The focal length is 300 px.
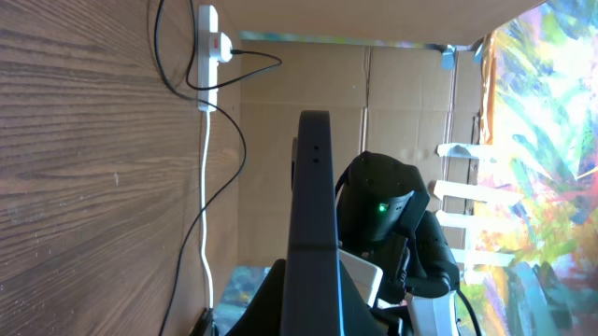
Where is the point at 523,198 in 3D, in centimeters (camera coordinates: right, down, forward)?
(83.3, 11.1, 111.9)

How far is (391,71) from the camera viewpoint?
1.059 metres

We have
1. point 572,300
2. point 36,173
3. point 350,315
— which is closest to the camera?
point 350,315

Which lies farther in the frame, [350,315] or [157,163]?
[157,163]

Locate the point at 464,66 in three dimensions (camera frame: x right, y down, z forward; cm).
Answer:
(58.2, -35.9, 106.2)

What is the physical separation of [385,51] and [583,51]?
70.8 cm

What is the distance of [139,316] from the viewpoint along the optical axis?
0.399 metres

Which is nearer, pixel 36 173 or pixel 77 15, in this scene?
pixel 36 173

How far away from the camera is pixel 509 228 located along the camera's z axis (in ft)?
3.707

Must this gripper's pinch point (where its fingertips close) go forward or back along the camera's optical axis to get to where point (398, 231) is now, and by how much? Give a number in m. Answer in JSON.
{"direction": "forward", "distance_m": 0.188}

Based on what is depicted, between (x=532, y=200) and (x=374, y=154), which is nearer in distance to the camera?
(x=374, y=154)

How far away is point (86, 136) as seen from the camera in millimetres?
285

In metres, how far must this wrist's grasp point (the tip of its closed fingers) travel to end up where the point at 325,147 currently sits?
0.043

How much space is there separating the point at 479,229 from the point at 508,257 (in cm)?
16.3

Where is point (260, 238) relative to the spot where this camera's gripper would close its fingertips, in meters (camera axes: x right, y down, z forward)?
(-0.145, 0.224, 1.024)

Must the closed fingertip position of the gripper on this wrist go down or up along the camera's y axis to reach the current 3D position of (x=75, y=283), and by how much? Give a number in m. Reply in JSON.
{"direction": "down", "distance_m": 0.072}

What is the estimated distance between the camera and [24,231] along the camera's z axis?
8.77 inches

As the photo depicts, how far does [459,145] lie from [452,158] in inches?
2.03

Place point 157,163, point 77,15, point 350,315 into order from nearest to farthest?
1. point 350,315
2. point 77,15
3. point 157,163

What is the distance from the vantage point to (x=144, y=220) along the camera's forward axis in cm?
40.3

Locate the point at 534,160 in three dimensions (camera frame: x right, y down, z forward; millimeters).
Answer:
(865, -31, 1105)

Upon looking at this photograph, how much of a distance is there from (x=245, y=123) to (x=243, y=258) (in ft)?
1.623

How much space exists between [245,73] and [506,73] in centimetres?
92.5

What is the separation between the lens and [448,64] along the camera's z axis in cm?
106.0

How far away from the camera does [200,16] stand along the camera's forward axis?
23.04 inches

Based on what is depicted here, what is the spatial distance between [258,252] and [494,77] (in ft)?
3.478

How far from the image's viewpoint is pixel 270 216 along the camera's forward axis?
43.71 inches
